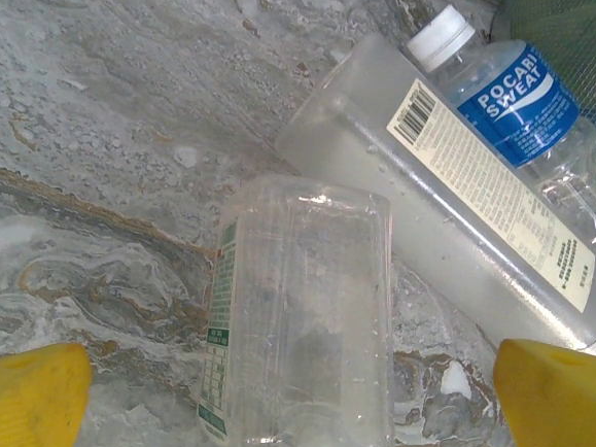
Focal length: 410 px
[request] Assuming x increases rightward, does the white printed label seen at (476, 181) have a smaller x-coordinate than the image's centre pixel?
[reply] No
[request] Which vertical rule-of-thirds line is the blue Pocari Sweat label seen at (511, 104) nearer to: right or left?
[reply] Right
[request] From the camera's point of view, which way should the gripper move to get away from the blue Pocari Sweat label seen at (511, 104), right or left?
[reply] Left
